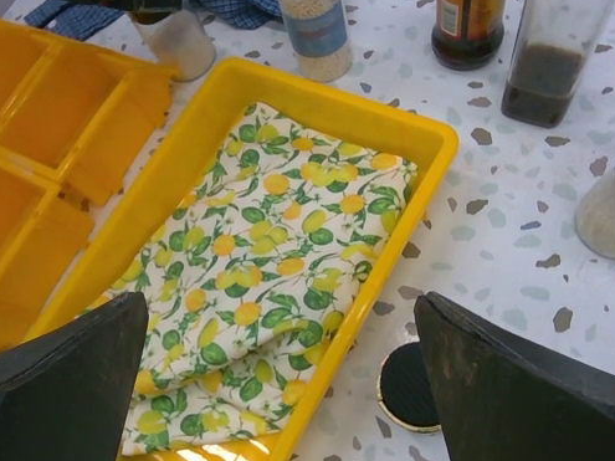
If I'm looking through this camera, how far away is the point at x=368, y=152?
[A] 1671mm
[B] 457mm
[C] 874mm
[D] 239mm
[B] 457mm
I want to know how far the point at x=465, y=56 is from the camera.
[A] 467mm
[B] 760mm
[A] 467mm
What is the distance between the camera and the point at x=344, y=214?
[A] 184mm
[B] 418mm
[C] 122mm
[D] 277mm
[B] 418mm
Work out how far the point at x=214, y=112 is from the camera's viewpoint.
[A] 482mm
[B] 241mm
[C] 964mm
[A] 482mm
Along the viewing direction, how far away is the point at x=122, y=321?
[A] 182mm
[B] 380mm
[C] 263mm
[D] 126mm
[D] 126mm
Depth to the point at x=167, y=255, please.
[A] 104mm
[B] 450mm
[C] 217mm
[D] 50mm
[B] 450mm
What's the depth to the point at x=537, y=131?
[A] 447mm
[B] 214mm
[A] 447mm
